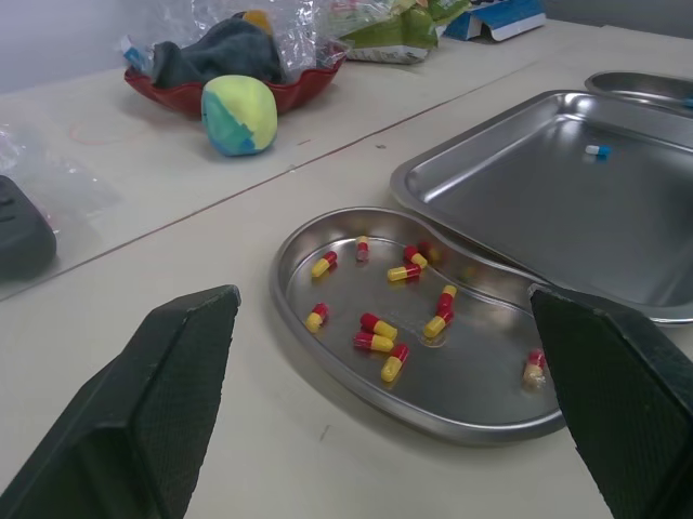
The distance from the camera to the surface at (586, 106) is 43.7 cm.
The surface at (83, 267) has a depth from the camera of 26.6 cm.
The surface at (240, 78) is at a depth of 34.8 cm.
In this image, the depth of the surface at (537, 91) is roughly 50.6 cm.
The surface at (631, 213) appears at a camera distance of 31.2 cm.
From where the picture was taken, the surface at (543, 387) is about 19.8 cm away.
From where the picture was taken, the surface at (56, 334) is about 22.4 cm away.
